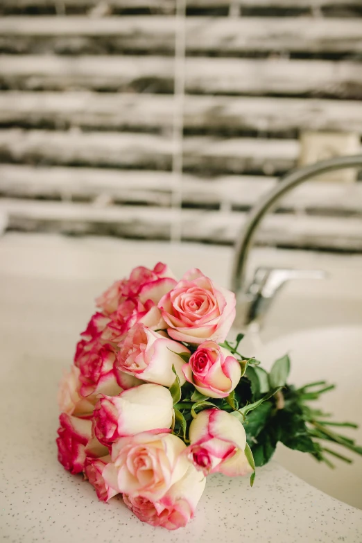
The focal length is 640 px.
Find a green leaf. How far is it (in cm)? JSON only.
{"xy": [295, 430], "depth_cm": 53.1}
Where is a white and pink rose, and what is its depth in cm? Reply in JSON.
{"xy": [146, 464], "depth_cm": 44.9}
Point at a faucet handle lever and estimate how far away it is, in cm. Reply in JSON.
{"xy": [269, 289], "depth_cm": 74.6}
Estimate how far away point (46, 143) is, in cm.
92.2
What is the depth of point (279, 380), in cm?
55.4
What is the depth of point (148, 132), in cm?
90.1
